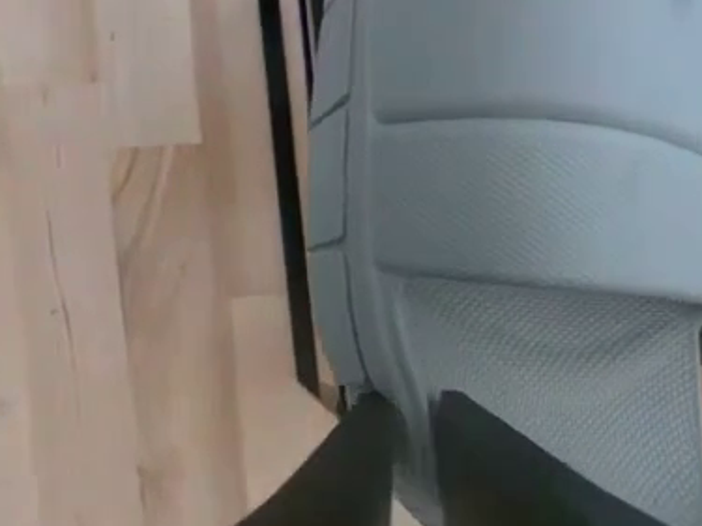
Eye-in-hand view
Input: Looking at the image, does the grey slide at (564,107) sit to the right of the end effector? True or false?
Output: true
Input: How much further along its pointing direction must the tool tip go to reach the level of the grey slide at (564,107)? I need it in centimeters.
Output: 0.7
